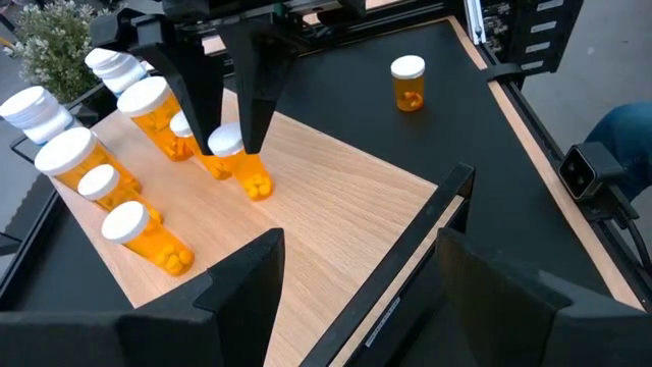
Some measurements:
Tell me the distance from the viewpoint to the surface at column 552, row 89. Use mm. About 1505 mm.
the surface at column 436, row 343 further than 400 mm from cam No
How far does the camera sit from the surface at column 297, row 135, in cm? It's about 29.8 cm away.
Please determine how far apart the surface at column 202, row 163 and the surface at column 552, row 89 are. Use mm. Straight line: 1716 mm.
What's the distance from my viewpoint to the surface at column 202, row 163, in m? Roughly 0.306 m from the viewpoint.
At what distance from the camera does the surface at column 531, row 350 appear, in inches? Roughly 2.5 in.
